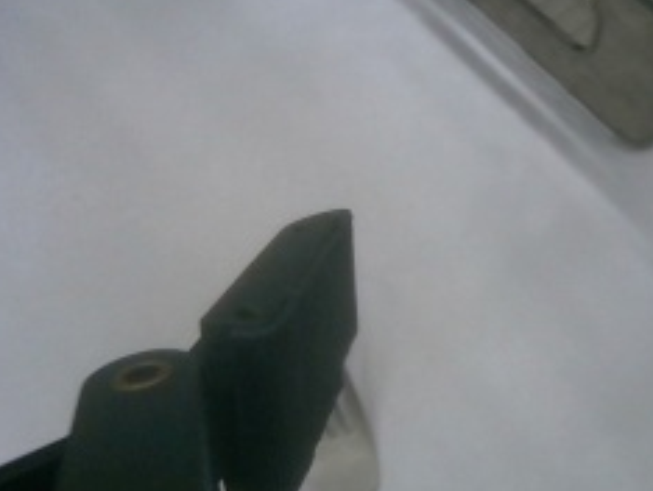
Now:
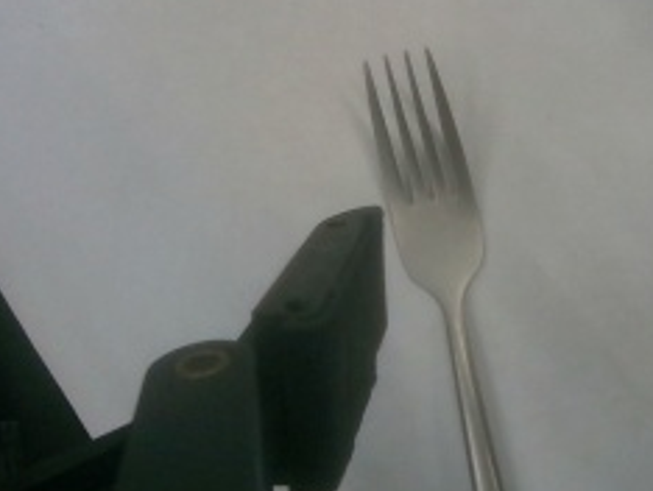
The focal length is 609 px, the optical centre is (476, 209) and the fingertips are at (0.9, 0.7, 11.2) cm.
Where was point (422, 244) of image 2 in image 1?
[327, 475]
